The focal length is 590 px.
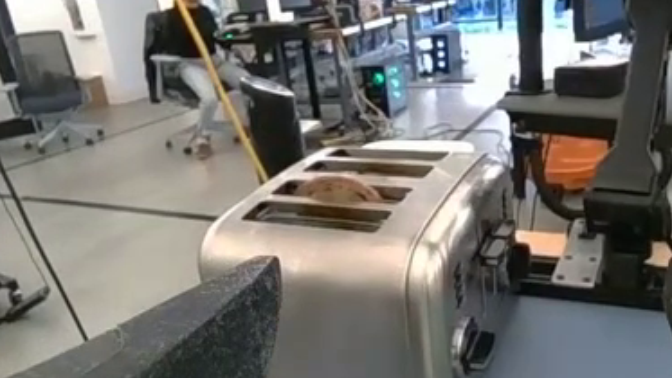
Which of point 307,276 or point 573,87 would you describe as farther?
point 573,87

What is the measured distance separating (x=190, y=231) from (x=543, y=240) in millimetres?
2906

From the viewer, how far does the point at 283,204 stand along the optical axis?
563mm

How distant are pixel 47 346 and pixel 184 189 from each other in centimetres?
171.0

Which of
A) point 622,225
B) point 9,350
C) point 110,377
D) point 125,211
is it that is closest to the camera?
point 110,377

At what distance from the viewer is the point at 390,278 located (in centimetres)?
45.5

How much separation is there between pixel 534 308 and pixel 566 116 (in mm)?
414

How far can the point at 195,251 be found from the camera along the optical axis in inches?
125.25

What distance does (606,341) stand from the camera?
22.82 inches

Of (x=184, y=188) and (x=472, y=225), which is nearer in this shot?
(x=472, y=225)

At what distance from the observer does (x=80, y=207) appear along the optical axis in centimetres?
406.8

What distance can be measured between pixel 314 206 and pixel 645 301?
391mm

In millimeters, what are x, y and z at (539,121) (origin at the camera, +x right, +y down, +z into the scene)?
(358, -119, 986)

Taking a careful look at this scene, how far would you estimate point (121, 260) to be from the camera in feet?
10.51

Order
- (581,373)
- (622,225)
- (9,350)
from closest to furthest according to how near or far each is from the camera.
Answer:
(581,373) → (622,225) → (9,350)

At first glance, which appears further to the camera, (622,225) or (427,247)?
(622,225)

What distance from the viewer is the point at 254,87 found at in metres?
1.58

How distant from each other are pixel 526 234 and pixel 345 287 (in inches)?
16.88

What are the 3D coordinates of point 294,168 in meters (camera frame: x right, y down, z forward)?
(-0.042, -0.022, 0.649)

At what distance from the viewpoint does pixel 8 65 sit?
5673mm

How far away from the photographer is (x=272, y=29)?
412.3 cm

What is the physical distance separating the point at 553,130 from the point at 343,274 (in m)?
0.65

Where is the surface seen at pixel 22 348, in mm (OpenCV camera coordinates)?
(-1253, 649, 2582)
